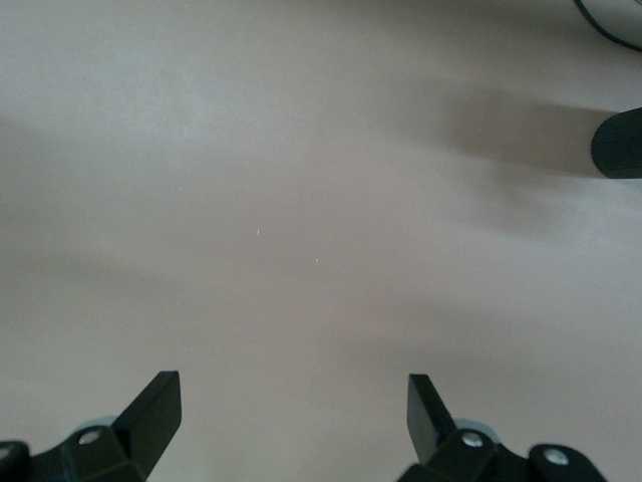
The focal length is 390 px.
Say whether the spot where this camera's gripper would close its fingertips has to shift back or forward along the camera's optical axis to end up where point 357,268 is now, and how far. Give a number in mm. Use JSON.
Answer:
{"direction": "forward", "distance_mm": 427}

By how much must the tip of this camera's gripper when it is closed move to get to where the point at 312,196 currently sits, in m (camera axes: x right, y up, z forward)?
(-0.006, 0.128, 0.412)

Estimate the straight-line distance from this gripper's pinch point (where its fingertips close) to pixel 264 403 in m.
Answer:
0.51

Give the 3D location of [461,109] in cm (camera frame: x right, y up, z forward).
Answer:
(20.0, 19.1, 55.8)

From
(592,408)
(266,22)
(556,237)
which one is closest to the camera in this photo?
(266,22)

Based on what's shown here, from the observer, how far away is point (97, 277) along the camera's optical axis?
23.36 inches

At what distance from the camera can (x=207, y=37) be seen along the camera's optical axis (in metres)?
0.54

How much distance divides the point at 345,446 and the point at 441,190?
0.44 metres

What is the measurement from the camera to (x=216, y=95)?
55.5cm

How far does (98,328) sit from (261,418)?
0.964 feet

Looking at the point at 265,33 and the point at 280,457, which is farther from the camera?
the point at 280,457

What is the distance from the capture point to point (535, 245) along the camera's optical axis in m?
0.59

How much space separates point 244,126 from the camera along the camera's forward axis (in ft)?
1.84

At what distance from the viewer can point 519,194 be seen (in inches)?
22.65

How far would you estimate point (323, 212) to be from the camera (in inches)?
22.80

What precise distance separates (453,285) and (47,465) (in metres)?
0.56

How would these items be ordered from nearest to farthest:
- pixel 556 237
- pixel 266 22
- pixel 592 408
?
pixel 266 22 < pixel 556 237 < pixel 592 408

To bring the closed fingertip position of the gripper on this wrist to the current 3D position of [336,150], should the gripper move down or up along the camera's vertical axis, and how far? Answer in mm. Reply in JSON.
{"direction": "up", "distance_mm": 194}

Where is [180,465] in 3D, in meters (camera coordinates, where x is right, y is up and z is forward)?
(-0.239, -0.370, 0.639)

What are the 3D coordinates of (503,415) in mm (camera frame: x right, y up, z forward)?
(291, -280, 625)

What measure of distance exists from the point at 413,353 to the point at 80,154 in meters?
0.59

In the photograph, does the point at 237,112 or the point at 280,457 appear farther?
the point at 280,457

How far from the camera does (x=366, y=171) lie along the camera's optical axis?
57.0cm

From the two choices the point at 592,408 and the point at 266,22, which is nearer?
the point at 266,22

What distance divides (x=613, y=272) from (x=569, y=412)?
23.6cm

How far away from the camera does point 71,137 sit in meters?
0.56

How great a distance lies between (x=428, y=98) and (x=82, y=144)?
1.669ft
